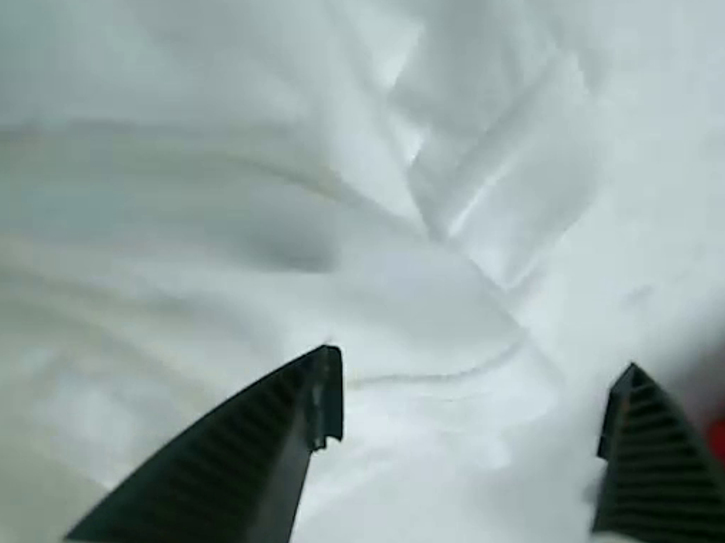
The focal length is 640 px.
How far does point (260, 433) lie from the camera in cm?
10.4

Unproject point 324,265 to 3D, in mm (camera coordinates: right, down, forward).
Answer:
(-10, -2, 171)

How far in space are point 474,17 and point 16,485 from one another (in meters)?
0.209

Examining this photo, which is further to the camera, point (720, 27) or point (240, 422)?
point (720, 27)

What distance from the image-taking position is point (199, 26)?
0.145 metres

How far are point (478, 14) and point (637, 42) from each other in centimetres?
3.4

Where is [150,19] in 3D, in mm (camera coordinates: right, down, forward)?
(-47, -56, 145)

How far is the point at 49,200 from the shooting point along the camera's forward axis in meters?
0.169

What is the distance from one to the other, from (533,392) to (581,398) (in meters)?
0.014

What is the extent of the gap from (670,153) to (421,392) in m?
0.092

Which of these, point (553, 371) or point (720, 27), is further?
point (553, 371)

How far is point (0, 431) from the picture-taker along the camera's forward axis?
0.693 ft

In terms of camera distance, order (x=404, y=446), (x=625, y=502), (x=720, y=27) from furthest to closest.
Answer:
(x=404, y=446)
(x=720, y=27)
(x=625, y=502)

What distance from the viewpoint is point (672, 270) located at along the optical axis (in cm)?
16.1

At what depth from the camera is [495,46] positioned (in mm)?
140

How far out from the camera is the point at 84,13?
146 millimetres

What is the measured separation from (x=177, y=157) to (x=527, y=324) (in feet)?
0.329

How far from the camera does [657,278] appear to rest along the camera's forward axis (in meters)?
0.162

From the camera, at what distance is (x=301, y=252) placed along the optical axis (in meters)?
0.169

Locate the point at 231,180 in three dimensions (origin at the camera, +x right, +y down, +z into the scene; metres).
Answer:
(-0.033, -0.023, 0.162)

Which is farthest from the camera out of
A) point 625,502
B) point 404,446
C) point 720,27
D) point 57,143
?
point 404,446

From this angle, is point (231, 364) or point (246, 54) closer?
point (246, 54)
